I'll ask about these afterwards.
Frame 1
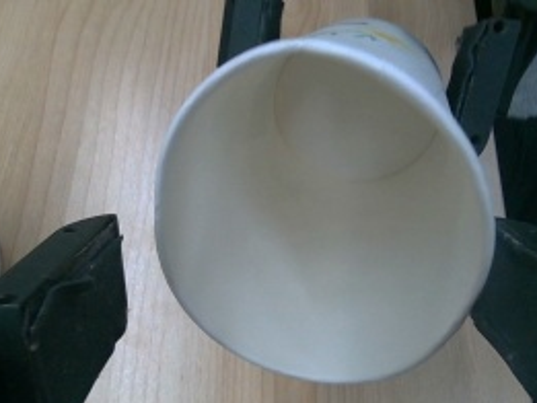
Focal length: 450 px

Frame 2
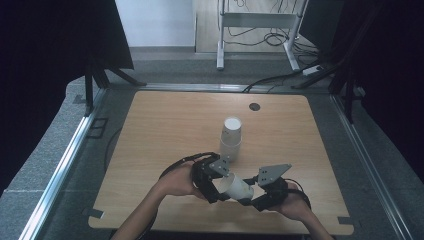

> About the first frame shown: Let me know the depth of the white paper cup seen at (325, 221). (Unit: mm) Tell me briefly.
Roughly 121mm.
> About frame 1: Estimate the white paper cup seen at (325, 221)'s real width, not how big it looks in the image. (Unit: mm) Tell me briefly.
About 59mm, judging by the image.
